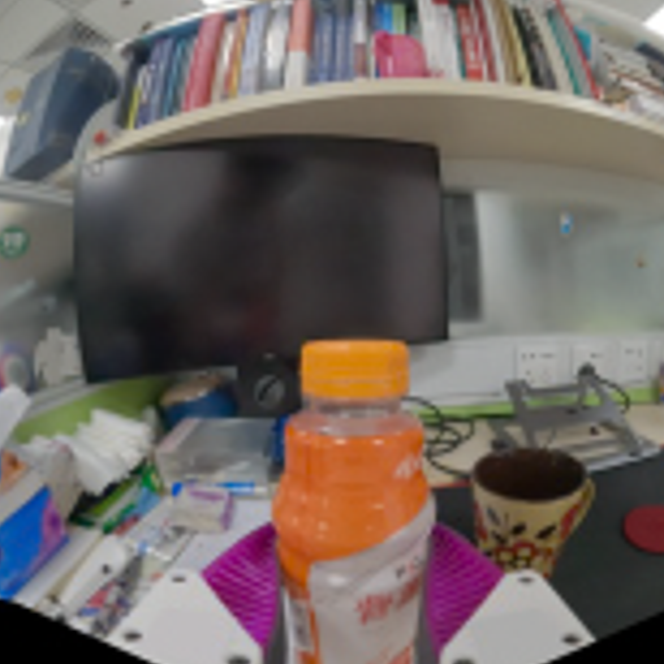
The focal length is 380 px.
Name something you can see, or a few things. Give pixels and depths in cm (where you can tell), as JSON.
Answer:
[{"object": "orange cap", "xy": [355, 372], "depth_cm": 10.0}, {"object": "dark round coaster", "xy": [657, 532]}, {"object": "clear plastic bottle", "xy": [355, 528]}, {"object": "brown patterned mug", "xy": [532, 510], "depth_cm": 18.9}, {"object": "dark monitor", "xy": [260, 256], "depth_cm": 50.5}, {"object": "white shelf", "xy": [429, 122], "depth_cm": 45.5}]

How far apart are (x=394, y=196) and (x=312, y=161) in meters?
0.130

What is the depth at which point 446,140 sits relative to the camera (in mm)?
514

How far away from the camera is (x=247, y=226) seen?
0.496m

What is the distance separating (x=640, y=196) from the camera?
54.4 cm

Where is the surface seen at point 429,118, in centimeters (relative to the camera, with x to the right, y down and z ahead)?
(12.6, -29.4, 44.0)

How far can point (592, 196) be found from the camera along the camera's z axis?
568 millimetres

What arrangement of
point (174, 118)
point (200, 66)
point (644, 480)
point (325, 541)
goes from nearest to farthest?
point (325, 541)
point (644, 480)
point (174, 118)
point (200, 66)

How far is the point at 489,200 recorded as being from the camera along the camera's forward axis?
60.2cm

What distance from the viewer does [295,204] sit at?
505 mm

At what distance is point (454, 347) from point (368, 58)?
0.478 meters

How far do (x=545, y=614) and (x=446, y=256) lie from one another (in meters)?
0.550

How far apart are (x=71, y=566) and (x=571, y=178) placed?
0.936 m

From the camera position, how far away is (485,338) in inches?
24.00

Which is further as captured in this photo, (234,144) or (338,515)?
(234,144)

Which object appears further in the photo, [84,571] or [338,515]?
[84,571]

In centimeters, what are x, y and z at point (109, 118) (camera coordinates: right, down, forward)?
(-39.1, -38.5, 48.6)

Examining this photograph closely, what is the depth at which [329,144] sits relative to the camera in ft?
1.646
